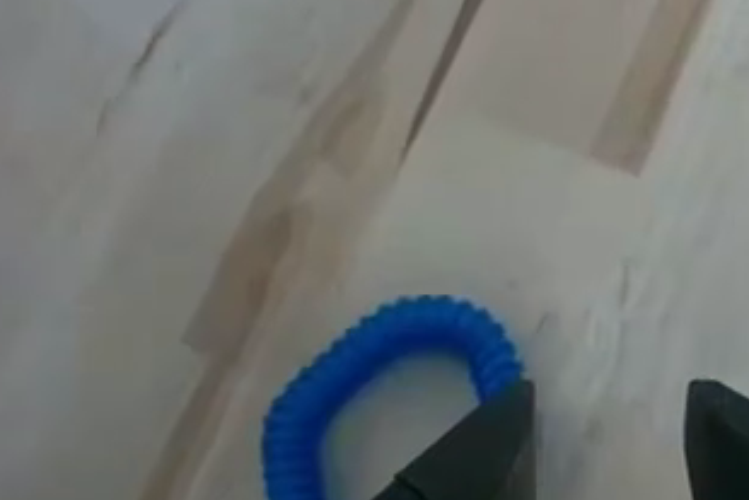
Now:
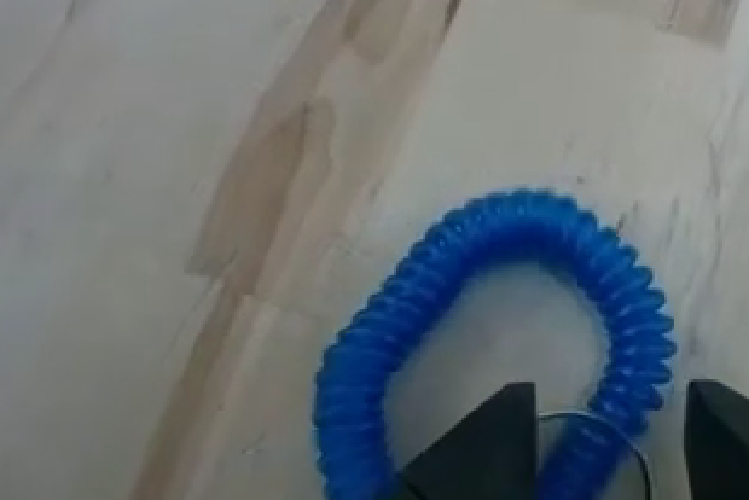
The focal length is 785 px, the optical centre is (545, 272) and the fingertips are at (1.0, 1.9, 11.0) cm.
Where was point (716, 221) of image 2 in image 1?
[621, 325]
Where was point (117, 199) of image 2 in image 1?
[130, 282]
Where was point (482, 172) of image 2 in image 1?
[429, 273]
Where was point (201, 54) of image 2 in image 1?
[205, 163]
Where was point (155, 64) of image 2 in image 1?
[167, 170]
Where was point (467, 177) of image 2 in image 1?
[416, 277]
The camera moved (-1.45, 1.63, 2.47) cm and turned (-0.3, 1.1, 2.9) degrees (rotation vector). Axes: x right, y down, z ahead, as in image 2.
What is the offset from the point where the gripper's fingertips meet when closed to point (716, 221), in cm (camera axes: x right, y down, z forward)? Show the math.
Same point in image 1: (621, 325)
Lens distortion: small
With the camera's turn undone = (621, 325) rotated by (0.3, -1.1, -2.9) degrees = (608, 317)
Parallax in x = 608 − 716 = -108 px
Pixels from centre = 608 − 545 = 63 px
Depth = (focal length × move right − pixels from centre × move ahead) ÷ parallax = (785 × (-1.45) − 63 × 2.47) ÷ (-108) = (-1138.25 − 155.61) ÷ (-108) = -1293.86 ÷ (-108) = 12.0 cm
Right of the camera = (x − centre x) × depth ÷ focal length = (716 − 545) × 12.0 ÷ 785 = 2.6 cm
Down from the camera = (y − centre y) × depth ÷ focal length = (221 − 272) × 12.0 ÷ 785 = -0.8 cm
From the fingertips = (right, down, depth) − fingertips = (2.6, -0.8, 12.0) − (1.0, 1.9, 11.0) = (1.6, -2.7, 1.0) cm
Between the fingers? no
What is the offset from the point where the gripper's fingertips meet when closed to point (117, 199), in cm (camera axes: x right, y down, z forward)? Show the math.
Same point in image 1: (130, 282)
Lens distortion: small
With the camera's turn undone = (130, 282) rotated by (0.3, -1.1, -2.9) degrees = (112, 300)
Parallax in y = 300 − 199 = 101 px
Pixels from centre = 300 − 272 = 28 px
Depth = (focal length × move down − pixels from centre × move ahead) ÷ parallax = (785 × 1.63 − 28 × 2.47) ÷ 101 = (1279.55 − 69.16) ÷ 101 = 1210.39 ÷ 101 = 12.0 cm
Right of the camera = (x − centre x) × depth ÷ focal length = (117 − 545) × 12.0 ÷ 785 = -6.5 cm
Down from the camera = (y − centre y) × depth ÷ focal length = (199 − 272) × 12.0 ÷ 785 = -1.1 cm
From the fingertips = (right, down, depth) − fingertips = (-6.5, -1.1, 12.0) − (1.0, 1.9, 11.0) = (-7.5, -3.0, 1.0) cm
Between the fingers? no
